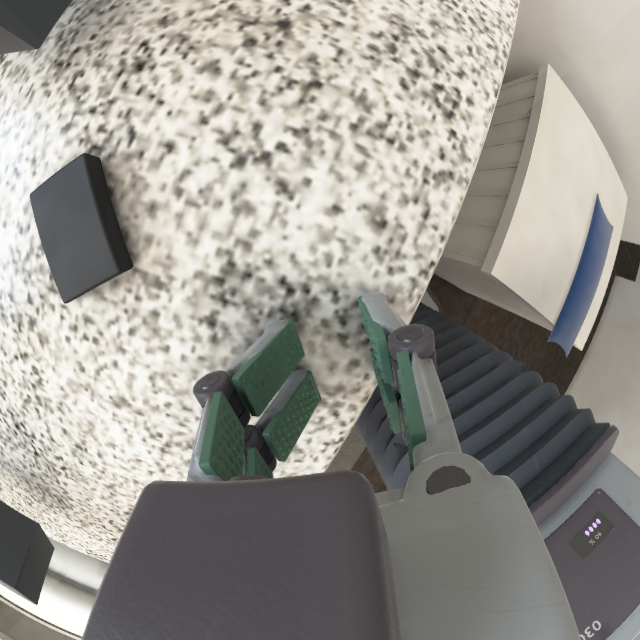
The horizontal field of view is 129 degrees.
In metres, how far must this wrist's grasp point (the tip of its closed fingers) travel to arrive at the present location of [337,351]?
0.019

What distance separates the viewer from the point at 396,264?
141 millimetres

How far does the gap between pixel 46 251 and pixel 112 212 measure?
39 mm

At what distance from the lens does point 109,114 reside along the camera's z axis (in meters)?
0.084

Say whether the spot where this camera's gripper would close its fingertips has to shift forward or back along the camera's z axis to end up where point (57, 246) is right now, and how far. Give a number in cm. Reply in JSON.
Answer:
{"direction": "back", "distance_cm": 4.8}

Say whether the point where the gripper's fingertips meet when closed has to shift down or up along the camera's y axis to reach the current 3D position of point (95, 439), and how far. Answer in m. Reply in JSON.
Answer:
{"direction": "down", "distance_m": 0.058}

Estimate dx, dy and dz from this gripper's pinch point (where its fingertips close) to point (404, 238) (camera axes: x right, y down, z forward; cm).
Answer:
(4.0, -6.5, 0.3)

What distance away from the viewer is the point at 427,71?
0.106m

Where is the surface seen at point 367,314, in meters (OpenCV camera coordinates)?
(0.020, -0.002, 0.116)

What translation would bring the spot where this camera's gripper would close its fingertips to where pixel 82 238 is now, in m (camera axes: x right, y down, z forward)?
(-0.107, -0.058, -0.045)

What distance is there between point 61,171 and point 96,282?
56mm

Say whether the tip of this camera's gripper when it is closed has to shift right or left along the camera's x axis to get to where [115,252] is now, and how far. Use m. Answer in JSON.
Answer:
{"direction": "left", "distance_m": 0.091}

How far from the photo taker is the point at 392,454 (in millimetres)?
374

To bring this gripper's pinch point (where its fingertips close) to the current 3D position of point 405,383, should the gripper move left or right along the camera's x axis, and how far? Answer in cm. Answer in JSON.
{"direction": "right", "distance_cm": 1.9}

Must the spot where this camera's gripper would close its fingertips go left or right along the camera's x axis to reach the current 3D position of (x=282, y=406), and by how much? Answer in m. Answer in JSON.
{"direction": "left", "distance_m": 0.021}

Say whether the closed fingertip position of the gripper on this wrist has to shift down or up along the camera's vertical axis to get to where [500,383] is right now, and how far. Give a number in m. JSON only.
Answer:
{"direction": "down", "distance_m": 0.073}

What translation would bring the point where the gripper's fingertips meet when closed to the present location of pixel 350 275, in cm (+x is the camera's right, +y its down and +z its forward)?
(1.1, -4.5, 0.4)

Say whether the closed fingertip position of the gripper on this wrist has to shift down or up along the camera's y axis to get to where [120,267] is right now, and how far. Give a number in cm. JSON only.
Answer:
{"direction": "up", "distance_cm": 4.6}

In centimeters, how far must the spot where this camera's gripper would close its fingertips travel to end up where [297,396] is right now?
2.0
